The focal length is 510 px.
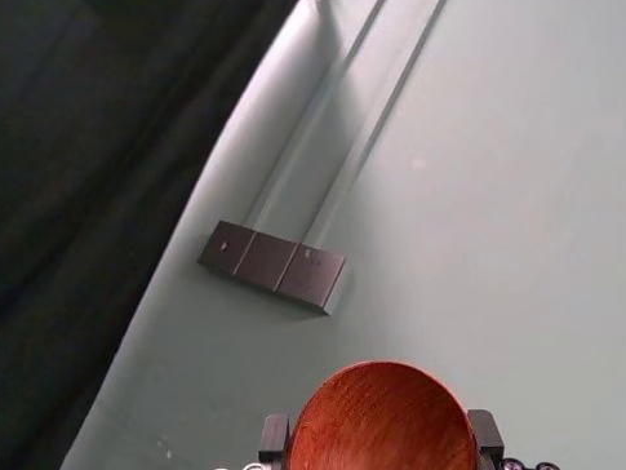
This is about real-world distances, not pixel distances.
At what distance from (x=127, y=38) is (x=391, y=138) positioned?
1.513 feet

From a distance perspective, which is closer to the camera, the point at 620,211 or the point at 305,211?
the point at 620,211

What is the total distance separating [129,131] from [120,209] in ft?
0.430

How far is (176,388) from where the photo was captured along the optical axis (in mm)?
830

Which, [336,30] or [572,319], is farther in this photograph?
[336,30]

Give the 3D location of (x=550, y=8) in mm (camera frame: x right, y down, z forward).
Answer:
(408, -390, 852)

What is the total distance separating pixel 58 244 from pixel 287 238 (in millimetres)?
357

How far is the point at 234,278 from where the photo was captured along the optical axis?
869 millimetres

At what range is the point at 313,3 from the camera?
108.0cm

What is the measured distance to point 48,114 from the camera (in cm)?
77.1

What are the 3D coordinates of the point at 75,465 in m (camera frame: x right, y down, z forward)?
(-0.388, 0.377, 0.842)

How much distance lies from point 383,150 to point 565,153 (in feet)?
0.946

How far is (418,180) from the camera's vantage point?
81.9 cm

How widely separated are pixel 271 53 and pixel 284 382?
66.9cm

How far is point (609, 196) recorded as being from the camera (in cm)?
68.7

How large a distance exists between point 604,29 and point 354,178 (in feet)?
1.549

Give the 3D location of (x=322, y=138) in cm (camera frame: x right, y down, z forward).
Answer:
(1.7, -17.6, 93.4)

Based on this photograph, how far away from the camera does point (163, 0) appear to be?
0.873 metres

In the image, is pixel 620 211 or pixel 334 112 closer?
pixel 620 211

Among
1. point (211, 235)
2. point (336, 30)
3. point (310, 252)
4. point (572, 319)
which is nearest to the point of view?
point (572, 319)

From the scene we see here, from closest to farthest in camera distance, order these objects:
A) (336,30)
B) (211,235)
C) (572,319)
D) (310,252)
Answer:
(572,319), (310,252), (211,235), (336,30)

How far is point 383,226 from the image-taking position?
80.9cm

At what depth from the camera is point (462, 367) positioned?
674mm
